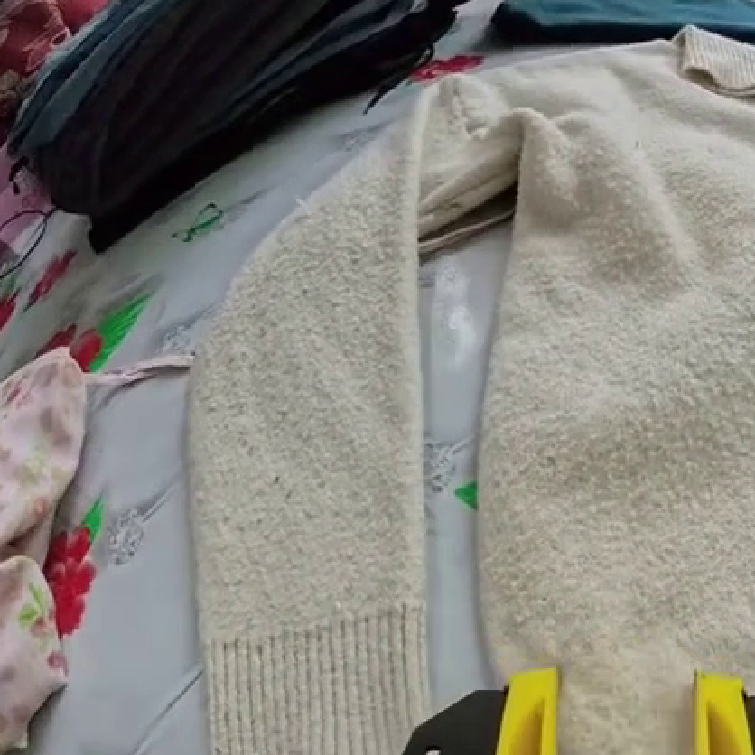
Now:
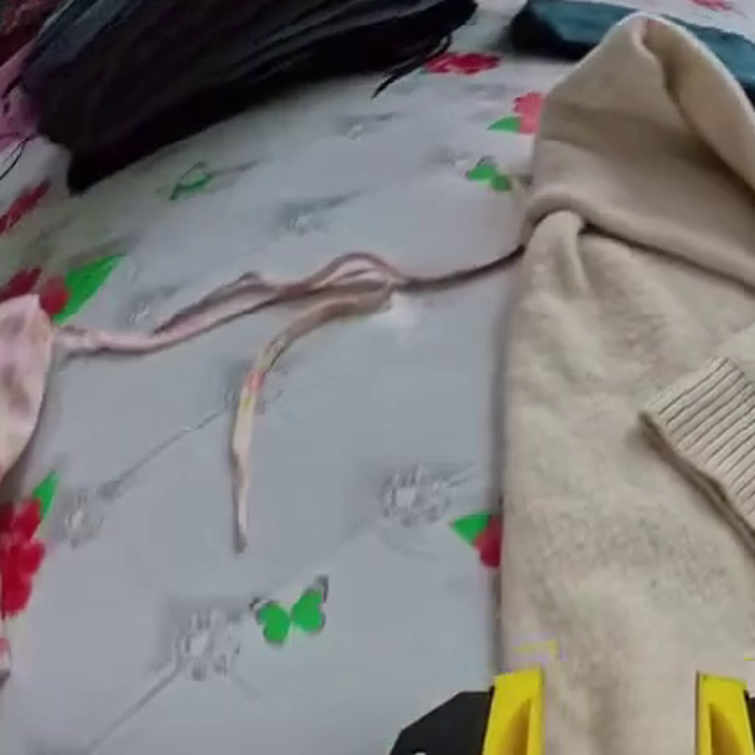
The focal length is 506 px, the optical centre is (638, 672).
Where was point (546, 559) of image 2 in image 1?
[560, 508]
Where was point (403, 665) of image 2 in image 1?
[424, 638]
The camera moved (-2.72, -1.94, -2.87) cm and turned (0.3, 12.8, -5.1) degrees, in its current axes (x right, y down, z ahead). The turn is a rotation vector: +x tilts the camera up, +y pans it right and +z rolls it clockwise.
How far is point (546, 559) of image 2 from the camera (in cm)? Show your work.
Same point in image 1: (560, 508)
Lens distortion: small
Without the rotation = (560, 508) rotated by (-0.3, -12.8, 5.1) degrees = (455, 489)
Shift in x = 455 - 546 = -91 px
Pixels from centre = 455 - 638 = -183 px
Depth = (focal length × move right - pixels from centre × move ahead) / shift = (506 × (-2.72) - (-183) × (-2.87)) / (-91) = (-1376.32 - 525.21) / (-91) = -1901.53 / (-91) = 20.9 cm
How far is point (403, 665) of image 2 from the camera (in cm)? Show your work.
Same point in image 1: (424, 638)
Lens distortion: too large to triangulate
Depth ≈ 19.8 cm
